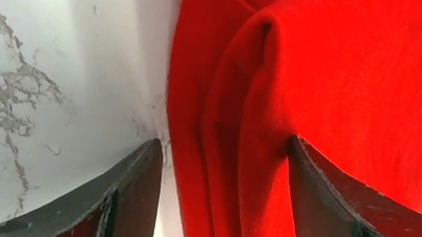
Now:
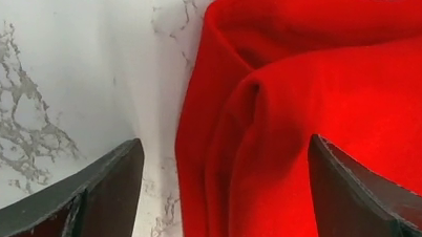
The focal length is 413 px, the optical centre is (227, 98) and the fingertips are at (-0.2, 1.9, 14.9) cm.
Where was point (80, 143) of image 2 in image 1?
[62, 85]
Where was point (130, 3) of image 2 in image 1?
out of view
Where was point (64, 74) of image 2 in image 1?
[37, 4]
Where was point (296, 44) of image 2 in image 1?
out of view
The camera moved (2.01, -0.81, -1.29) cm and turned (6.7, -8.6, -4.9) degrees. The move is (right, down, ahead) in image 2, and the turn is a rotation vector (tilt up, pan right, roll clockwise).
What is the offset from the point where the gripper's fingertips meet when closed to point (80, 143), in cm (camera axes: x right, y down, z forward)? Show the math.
Match in image 1: (62, 85)
Lens distortion: small
Without the rotation = (62, 85) rotated by (-6.7, 8.6, 4.9) degrees = (130, 122)
Shift in x = 130 - 80 = 50 px
Pixels from centre = 130 - 227 = -97 px
Depth = (focal length × move right - pixels from centre × move ahead) / shift = (413 × 2.01 - (-97) × (-1.29)) / 50 = (830.13 - 125.13) / 50 = 705 / 50 = 14.1 cm
Right of the camera = (x - centre x) × depth / focal length = (80 - 227) × 14.1 / 413 = -5.0 cm
Down from the camera = (y - centre y) × depth / focal length = (143 - 98) × 14.1 / 413 = 1.5 cm
Offset = (right, down, depth) - fingertips = (-5.0, 1.5, 14.1) - (-0.2, 1.9, 14.9) = (-4.8, -0.4, -0.8) cm
Is that point where the fingertips would close? maybe
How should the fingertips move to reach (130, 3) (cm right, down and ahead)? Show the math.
Match in image 1: out of view, so can't triangulate
Depth ≈ 13.9 cm
Right of the camera = (x - centre x) × depth / focal length = (130 - 227) × 13.9 / 413 = -3.3 cm
Down from the camera = (y - centre y) × depth / focal length = (3 - 98) × 13.9 / 413 = -3.2 cm
Offset = (right, down, depth) - fingertips = (-3.3, -3.2, 13.9) - (-0.2, 1.9, 14.9) = (-3.1, -5.1, -1.0) cm
Is that point where the fingertips would close? no
